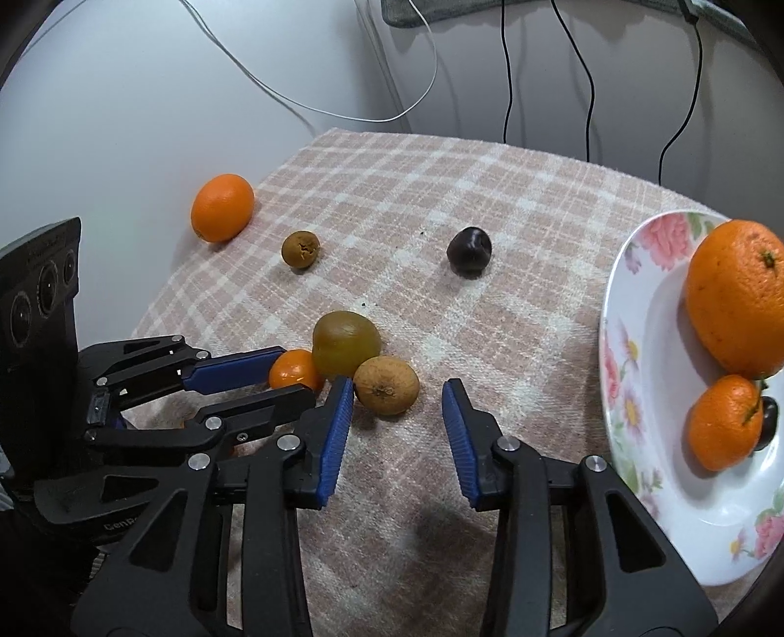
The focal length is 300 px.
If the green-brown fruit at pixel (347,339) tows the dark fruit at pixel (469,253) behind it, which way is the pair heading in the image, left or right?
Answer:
Left
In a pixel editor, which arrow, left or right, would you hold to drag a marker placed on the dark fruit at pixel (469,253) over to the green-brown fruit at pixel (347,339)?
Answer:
Left
